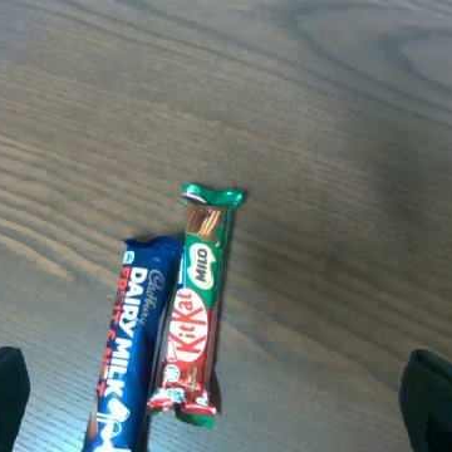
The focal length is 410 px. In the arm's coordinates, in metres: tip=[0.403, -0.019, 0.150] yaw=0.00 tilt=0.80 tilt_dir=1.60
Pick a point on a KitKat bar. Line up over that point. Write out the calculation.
KitKat bar: pixel (180, 393)
Where the gripper would land: (215, 370)
Gap right in the picture ≈ -0.019 m
Gap up in the picture ≈ -0.013 m
Picture right, in the arm's axes = (cos(yaw), sin(yaw)) = (cos(0.00), sin(0.00)) = (1.000, 0.000)
Picture up, in the arm's axes = (-sin(yaw), cos(yaw)) = (0.000, 1.000)
Move = gap right * picture right + gap up * picture up = -0.019 * (1.000, 0.000) + (-0.013) * (0.000, 1.000) = (-0.019, -0.013) m
Target = tip + move = (0.403, -0.019) + (-0.019, -0.013) = (0.384, -0.032) m
Distance to move = sqrt((-0.019)^2 + (-0.013)^2) = 0.023 m
Lined up already (within 0.02 m)? 0.023 >= 0.02, so no
